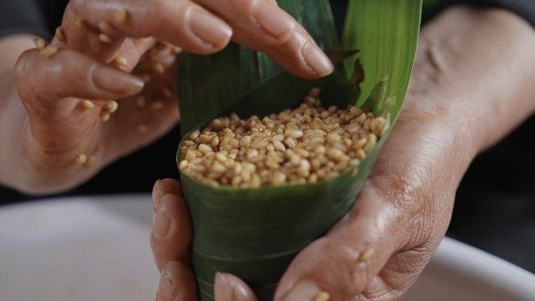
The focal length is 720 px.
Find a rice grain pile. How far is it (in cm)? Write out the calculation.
Location: (281, 146)
Edge pixels: (181, 162), (381, 130)
Apparent span = sqrt((381 - 181)**2 + (162 - 130)**2) = 203 px
Actual span ~ 6.3 cm
Depth = focal length * actual span / apparent span = 720 * 6.3 / 203 = 22.3 cm
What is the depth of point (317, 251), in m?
0.207
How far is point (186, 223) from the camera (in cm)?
22.9
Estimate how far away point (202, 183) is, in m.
0.210
